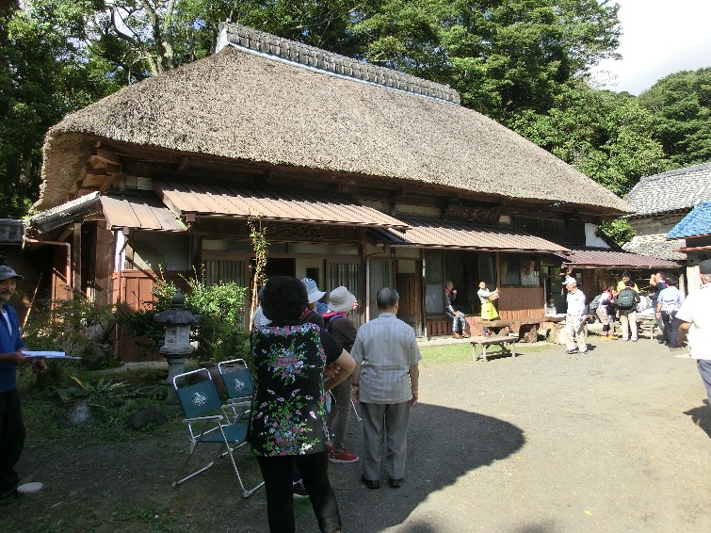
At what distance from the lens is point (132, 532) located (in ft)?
9.86

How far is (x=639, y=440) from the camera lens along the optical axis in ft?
15.0

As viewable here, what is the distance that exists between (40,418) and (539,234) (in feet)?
46.8

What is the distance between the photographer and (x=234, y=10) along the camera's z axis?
21717mm

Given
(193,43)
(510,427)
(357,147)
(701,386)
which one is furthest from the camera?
(193,43)

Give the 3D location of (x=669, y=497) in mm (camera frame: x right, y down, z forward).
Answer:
(2253, 1660, 3395)

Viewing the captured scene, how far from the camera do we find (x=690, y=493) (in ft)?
11.3

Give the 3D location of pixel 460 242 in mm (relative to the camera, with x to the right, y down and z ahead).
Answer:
(2532, -582, 11422)

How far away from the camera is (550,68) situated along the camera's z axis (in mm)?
24324

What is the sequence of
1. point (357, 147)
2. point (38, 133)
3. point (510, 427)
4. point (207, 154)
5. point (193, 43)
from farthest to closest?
point (193, 43) → point (38, 133) → point (357, 147) → point (207, 154) → point (510, 427)

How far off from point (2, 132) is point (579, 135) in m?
23.6

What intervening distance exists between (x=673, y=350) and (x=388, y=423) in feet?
29.7

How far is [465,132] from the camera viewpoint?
15.6 meters

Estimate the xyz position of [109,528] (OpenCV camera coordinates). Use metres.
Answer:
(-1.55, 1.66, 3.04)

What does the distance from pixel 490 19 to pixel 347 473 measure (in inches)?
1059

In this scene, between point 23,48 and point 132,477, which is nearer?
point 132,477

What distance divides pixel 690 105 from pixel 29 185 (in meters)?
36.2

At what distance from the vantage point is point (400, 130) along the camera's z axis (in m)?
13.3

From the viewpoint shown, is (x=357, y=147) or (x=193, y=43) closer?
(x=357, y=147)

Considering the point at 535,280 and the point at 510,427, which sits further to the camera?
the point at 535,280

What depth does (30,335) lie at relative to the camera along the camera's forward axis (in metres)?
5.96

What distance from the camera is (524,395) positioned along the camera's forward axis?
645 centimetres

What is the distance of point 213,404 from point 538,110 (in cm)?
2502
